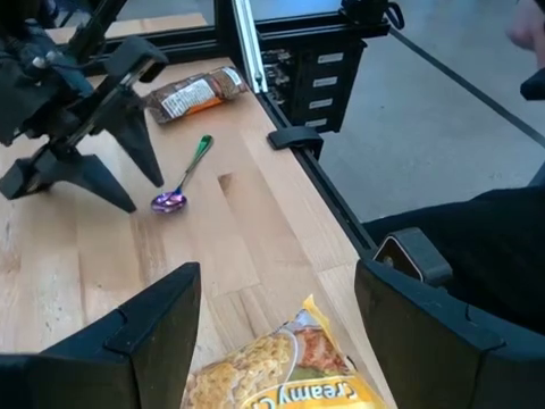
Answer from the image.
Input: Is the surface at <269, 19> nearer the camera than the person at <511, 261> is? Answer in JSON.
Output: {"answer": false}
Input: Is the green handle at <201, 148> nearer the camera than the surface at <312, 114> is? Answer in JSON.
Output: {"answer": true}
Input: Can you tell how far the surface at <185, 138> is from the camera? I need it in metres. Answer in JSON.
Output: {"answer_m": 0.416}
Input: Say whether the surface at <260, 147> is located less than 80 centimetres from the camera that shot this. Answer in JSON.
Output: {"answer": true}
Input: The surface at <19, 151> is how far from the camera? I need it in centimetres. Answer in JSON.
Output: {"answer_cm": 38.1}
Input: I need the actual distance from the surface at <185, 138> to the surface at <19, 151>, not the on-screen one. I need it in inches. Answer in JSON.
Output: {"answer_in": 7.2}
